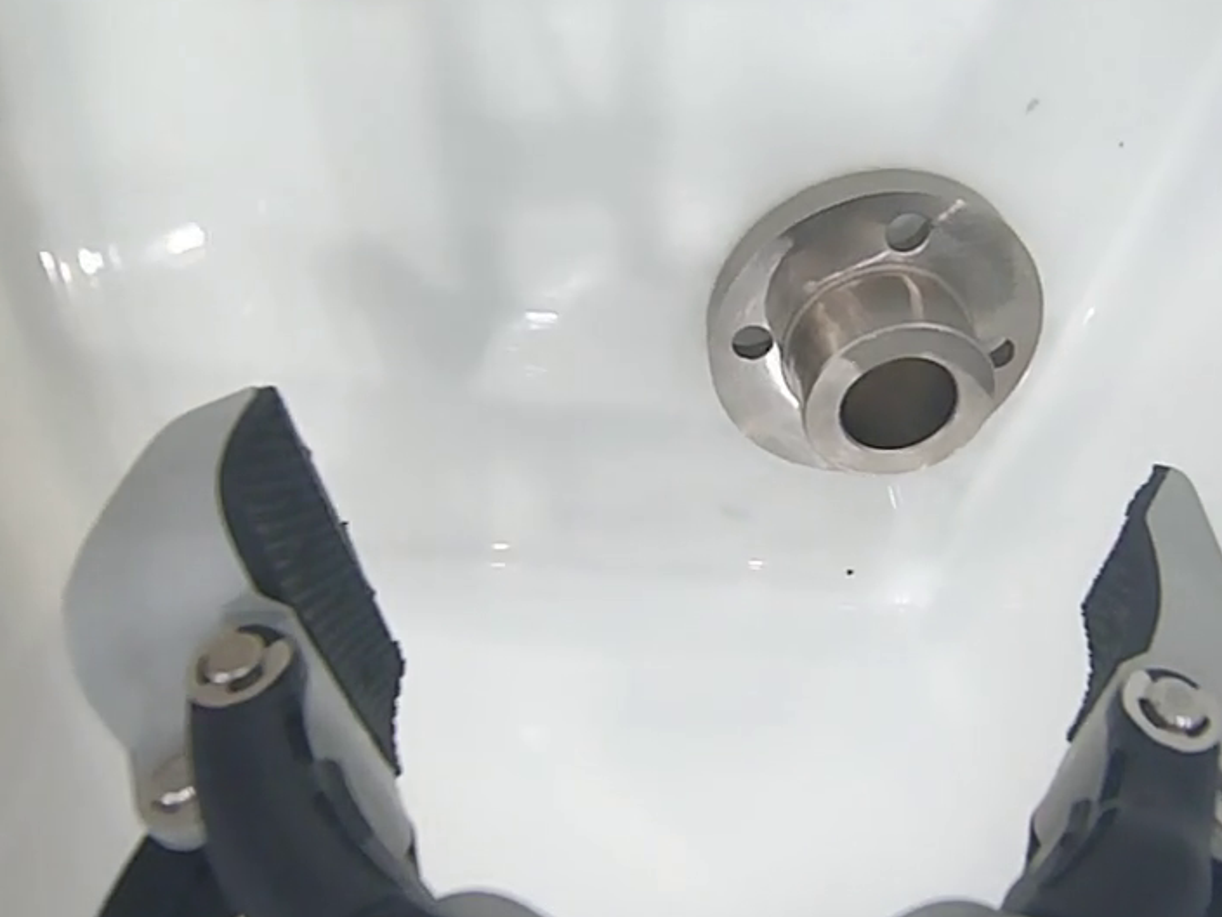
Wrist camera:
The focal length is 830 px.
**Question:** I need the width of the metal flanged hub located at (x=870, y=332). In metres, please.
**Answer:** roughly 0.058 m

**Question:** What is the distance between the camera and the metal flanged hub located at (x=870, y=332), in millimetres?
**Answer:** It's 123 mm away.

